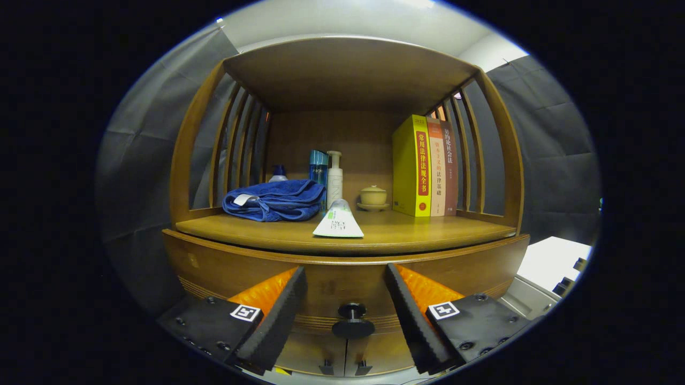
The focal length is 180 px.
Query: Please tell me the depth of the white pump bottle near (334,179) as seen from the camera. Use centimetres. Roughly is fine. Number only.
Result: 53
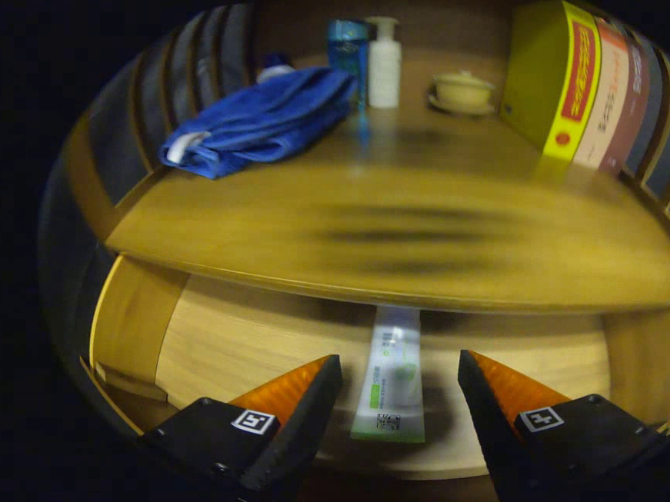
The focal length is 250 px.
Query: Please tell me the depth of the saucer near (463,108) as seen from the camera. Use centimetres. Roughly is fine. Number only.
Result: 28
